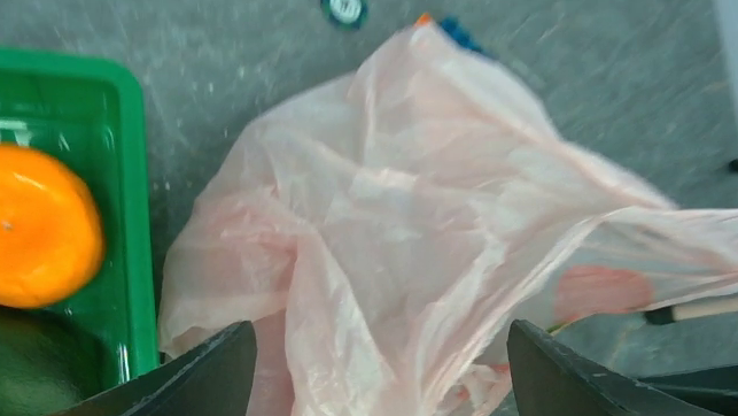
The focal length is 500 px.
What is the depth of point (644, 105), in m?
0.563
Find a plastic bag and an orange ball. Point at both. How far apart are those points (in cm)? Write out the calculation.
Plastic bag: at (405, 213), depth ≈ 30.8 cm
Orange ball: at (2, 217), depth ≈ 23.8 cm
Difference across the image ≈ 19.7 cm
Depth difference = 30.8 − 23.8 = 7.0 cm
Total distance = √(difference across the image² + depth difference²) = √(19.7² + 7.0²) = 20.9 cm
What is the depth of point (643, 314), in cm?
52.4
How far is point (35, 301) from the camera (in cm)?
24.8
